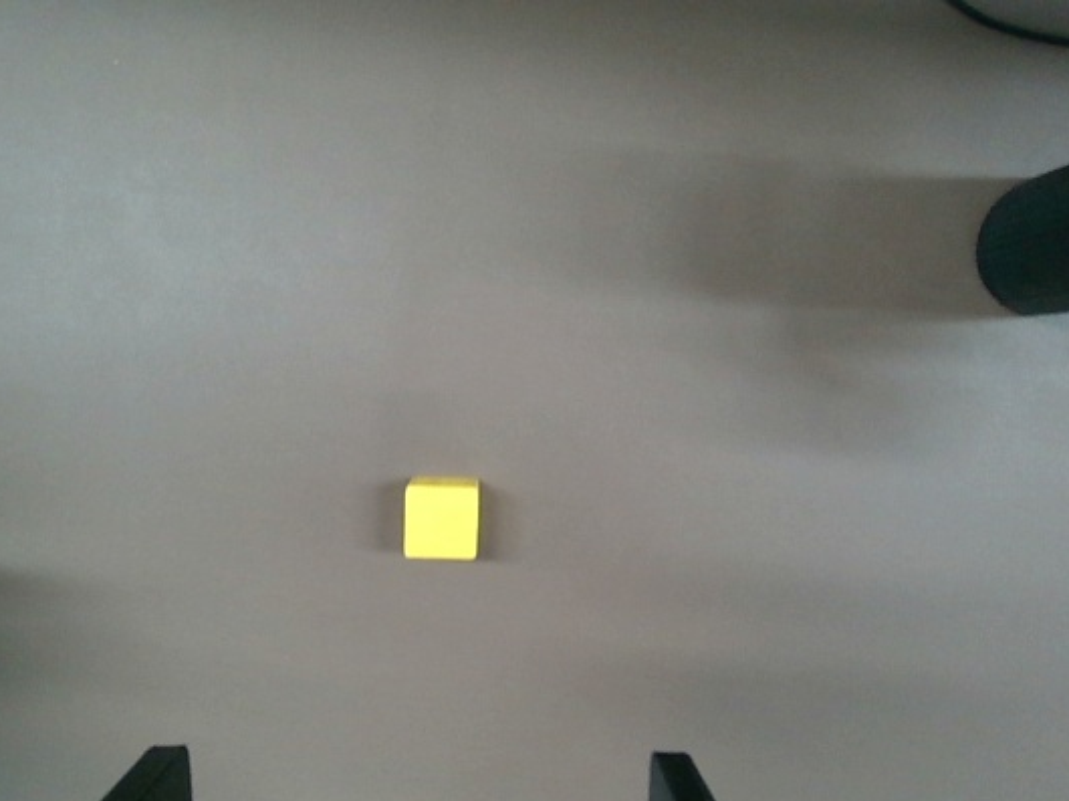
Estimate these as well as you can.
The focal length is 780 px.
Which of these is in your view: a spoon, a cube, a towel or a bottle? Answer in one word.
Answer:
Cube
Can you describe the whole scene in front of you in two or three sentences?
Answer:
A small yellow cube sits on a plain grey surface, with soft shadows on either side of it. A dark, rounded object comes in from the right edge, and part of a thin dark cable or rim shows in the top right corner. The two dark tips at the bottom edge look like my gripper's fingers.
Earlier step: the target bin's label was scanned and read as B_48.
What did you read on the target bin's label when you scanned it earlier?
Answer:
The target bin's label read B_48.
How far should the jaws open to grab the block at (442, 521) (inches)? Number only.
Answer:
2.1
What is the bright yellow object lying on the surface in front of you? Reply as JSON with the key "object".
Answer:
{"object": "cube"}
